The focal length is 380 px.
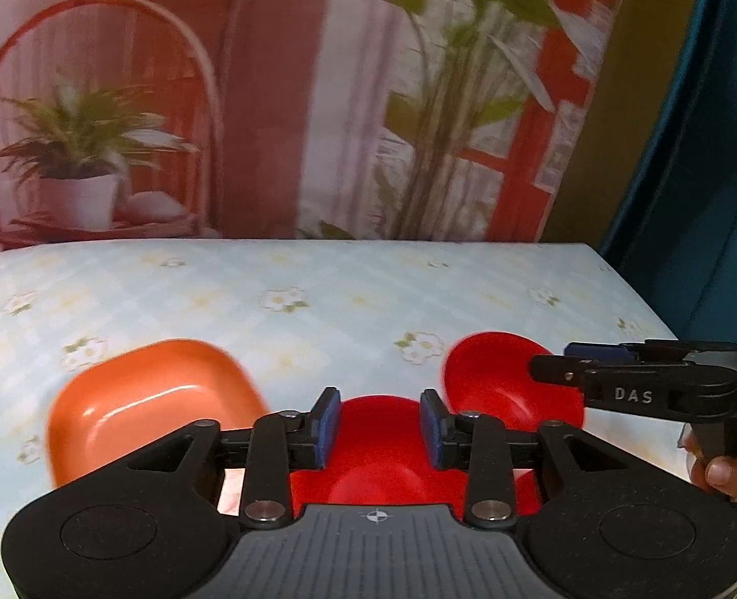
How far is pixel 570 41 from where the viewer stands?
1.279ft

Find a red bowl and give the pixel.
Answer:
(380,457)

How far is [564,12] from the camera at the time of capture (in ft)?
1.180

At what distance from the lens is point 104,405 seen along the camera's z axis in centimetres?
20.5

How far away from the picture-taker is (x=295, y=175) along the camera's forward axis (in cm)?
48.4

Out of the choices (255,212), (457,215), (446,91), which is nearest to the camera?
(446,91)

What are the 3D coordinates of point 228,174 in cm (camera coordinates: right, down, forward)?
(-18.3, -16.3, 46.3)

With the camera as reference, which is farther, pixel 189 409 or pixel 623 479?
pixel 189 409

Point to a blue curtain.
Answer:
(720, 164)

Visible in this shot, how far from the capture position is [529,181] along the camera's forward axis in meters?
0.535

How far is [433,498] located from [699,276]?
0.497 metres

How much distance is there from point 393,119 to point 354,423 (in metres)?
0.379

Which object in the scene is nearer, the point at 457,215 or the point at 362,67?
the point at 362,67

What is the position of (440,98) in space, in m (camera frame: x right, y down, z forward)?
(0.090, -0.256, 0.437)

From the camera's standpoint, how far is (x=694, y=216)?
0.419 m

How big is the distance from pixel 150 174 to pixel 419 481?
47.1 cm

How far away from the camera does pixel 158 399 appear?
0.748 feet

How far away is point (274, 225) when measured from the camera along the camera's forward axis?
52.8 cm

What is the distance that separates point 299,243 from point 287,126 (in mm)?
149

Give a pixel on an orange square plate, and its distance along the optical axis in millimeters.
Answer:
[149, 401], 225 millimeters
